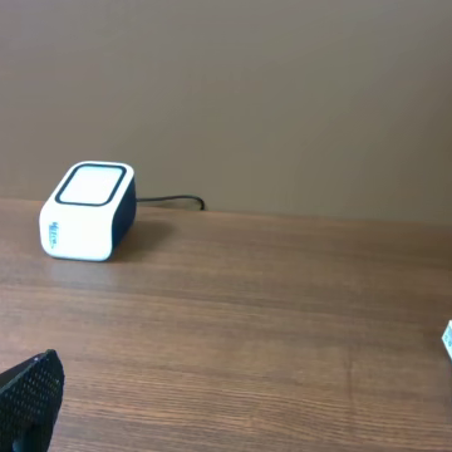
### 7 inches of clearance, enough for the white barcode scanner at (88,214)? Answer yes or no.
yes

